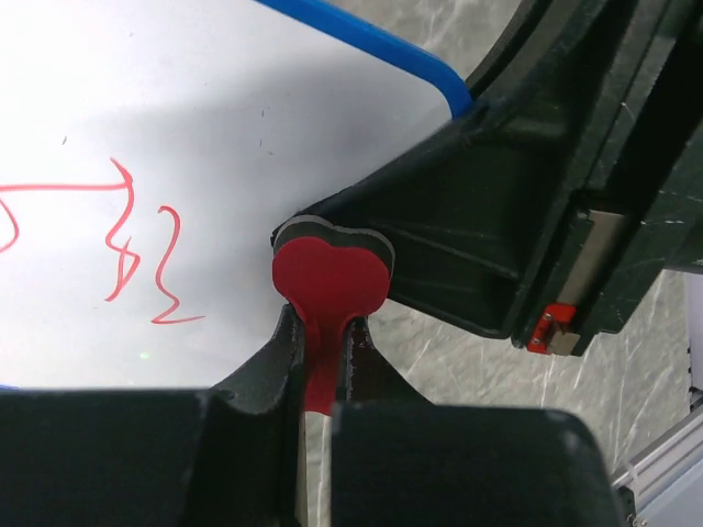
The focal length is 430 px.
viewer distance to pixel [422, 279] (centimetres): 14.1
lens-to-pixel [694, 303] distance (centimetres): 50.6
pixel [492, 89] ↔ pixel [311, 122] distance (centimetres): 4.9
